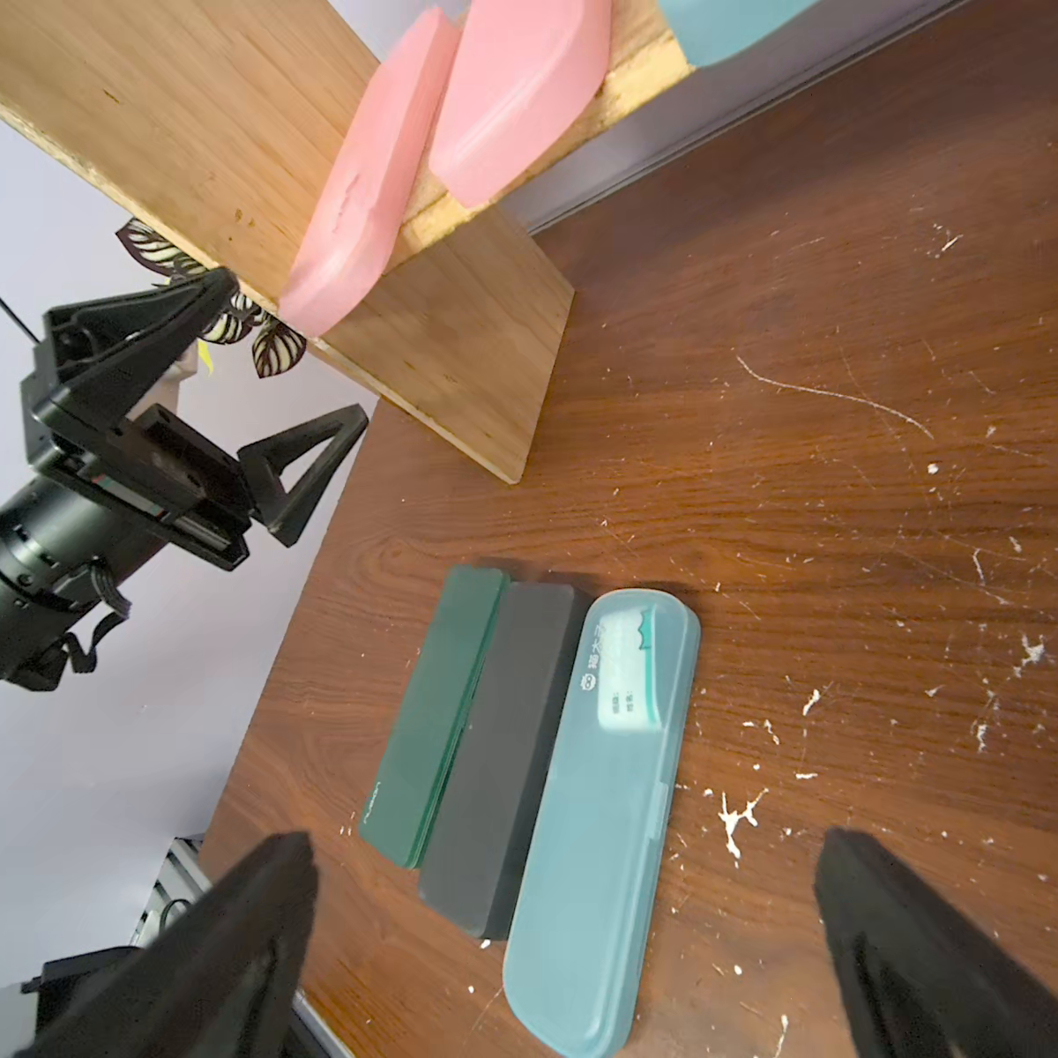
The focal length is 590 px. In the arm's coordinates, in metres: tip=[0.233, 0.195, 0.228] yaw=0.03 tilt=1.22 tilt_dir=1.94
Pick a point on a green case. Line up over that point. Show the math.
Green case: at (417, 762)
Spot straight below the gripper: (920, 941)
Offset right in the picture: about -0.285 m
Offset up in the picture: about 0.107 m
Picture right, in the arm's axes = (cos(yaw), sin(yaw)) = (cos(0.03), sin(0.03)) = (1.000, 0.030)
Picture up, in the arm's axes = (-sin(yaw), cos(yaw)) = (-0.030, 1.000)
Move = offset right * picture right + offset up * picture up = -0.285 * (1.000, 0.030) + 0.107 * (-0.030, 1.000) = (-0.288, 0.098) m
Goal = tip + move = (0.233, 0.195) + (-0.288, 0.098) = (-0.055, 0.293) m
Distance to move = sqrt((-0.288)^2 + 0.098^2) = 0.304 m
Already lined up (within 0.02 m)? 0.304 >= 0.02, so no
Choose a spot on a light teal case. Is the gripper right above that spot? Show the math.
Light teal case: at (593, 865)
Spot straight below the gripper: (920, 941)
Offset right in the picture: about -0.140 m
Offset up in the picture: about 0.034 m
Picture right, in the arm's axes = (cos(yaw), sin(yaw)) = (cos(0.03), sin(0.03)) = (1.000, 0.030)
Picture up, in the arm's axes = (-sin(yaw), cos(yaw)) = (-0.030, 1.000)
Move = offset right * picture right + offset up * picture up = -0.140 * (1.000, 0.030) + 0.034 * (-0.030, 1.000) = (-0.141, 0.030) m
Goal = tip + move = (0.233, 0.195) + (-0.141, 0.030) = (0.092, 0.225) m
Distance to move = sqrt((-0.141)^2 + 0.030^2) = 0.144 m
Lined up (within 0.02 m)? 0.144 >= 0.02, so no
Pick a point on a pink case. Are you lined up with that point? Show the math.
Pink case: at (346, 248)
Spot straight below the gripper: (920, 941)
Offset right in the picture: about -0.100 m
Offset up in the picture: about 0.245 m
Picture right, in the arm's axes = (cos(yaw), sin(yaw)) = (cos(0.03), sin(0.03)) = (1.000, 0.030)
Picture up, in the arm's axes = (-sin(yaw), cos(yaw)) = (-0.030, 1.000)
Move = offset right * picture right + offset up * picture up = -0.100 * (1.000, 0.030) + 0.245 * (-0.030, 1.000) = (-0.107, 0.242) m
Goal = tip + move = (0.233, 0.195) + (-0.107, 0.242) = (0.126, 0.437) m
Distance to move = sqrt((-0.107)^2 + 0.242^2) = 0.265 m
Lined up (within 0.02 m)? 0.265 >= 0.02, so no
